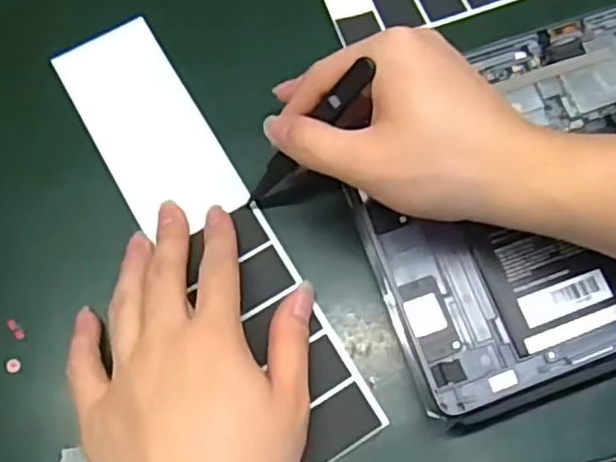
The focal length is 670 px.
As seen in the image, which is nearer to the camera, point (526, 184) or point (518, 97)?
point (526, 184)

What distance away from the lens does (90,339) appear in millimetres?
331

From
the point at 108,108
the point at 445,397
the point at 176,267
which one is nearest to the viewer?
the point at 445,397

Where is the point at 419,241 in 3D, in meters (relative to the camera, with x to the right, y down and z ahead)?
(0.054, 0.005, 0.321)

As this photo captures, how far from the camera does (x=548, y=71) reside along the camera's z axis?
34.4 centimetres

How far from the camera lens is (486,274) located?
314 millimetres

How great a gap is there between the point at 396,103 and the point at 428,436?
0.157 metres

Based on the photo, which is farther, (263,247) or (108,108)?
(108,108)

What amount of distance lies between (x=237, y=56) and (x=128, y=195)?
11.7 centimetres

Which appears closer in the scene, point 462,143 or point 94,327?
point 462,143

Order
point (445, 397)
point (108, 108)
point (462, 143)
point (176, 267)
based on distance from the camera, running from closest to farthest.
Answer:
point (462, 143)
point (445, 397)
point (176, 267)
point (108, 108)

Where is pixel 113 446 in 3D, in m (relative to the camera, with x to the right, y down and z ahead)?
(-0.078, 0.087, 0.285)

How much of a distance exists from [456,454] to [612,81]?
208 millimetres

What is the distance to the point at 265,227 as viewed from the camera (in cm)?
35.4

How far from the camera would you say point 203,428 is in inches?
10.84

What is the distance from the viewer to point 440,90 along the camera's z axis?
0.265 m

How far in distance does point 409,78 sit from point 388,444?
169 mm

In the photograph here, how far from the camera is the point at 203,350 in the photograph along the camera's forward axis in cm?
29.0

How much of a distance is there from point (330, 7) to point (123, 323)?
0.212 meters

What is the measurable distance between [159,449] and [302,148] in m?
0.133

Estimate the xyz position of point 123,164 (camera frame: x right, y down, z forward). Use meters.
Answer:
(-0.099, -0.037, 0.374)

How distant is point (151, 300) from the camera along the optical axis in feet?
1.036

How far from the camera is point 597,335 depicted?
300 mm
